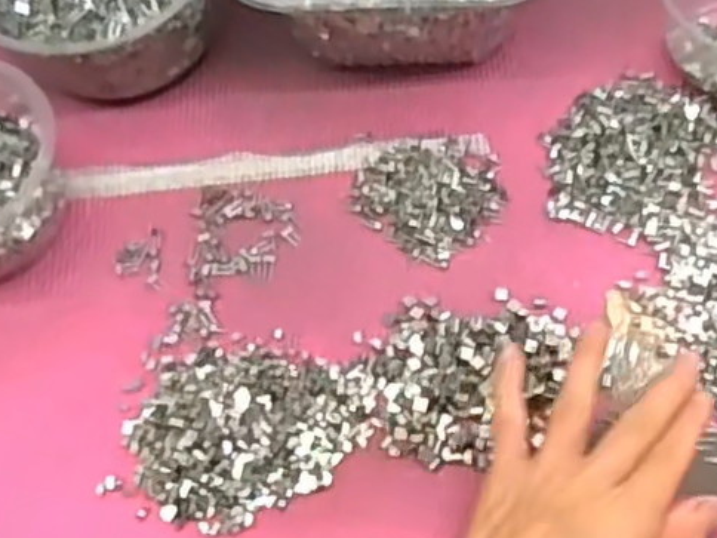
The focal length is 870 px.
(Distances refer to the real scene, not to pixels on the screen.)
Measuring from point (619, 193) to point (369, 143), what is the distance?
0.470ft

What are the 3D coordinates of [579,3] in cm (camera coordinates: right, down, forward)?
(13.5, -16.0, 52.1)

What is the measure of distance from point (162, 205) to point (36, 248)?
0.06 m

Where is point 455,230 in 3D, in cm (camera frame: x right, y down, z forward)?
(5.3, -2.0, 46.2)

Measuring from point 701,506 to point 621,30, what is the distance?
29.8cm

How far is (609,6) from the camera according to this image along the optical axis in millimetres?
516

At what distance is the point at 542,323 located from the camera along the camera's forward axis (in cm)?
42.6

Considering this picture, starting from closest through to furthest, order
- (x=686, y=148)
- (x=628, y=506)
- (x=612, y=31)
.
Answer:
(x=628, y=506) → (x=686, y=148) → (x=612, y=31)

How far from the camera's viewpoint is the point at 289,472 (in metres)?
0.41

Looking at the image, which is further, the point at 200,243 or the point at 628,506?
the point at 200,243

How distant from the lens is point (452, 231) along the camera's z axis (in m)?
0.46

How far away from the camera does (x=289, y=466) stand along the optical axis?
0.41m

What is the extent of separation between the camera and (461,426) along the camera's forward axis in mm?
406

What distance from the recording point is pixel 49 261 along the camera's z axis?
48.7 centimetres

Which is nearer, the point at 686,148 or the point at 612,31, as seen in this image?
the point at 686,148

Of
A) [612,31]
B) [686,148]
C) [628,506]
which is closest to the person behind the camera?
[628,506]

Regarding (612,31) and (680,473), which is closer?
(680,473)

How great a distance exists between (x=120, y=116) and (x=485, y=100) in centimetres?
20.9

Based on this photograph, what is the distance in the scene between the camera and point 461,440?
0.40 m

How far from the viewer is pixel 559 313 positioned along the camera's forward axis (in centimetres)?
43.0

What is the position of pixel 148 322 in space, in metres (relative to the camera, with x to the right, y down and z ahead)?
(-0.102, 0.028, 0.464)

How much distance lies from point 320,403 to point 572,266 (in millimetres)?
147

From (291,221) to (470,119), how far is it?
11.7 cm
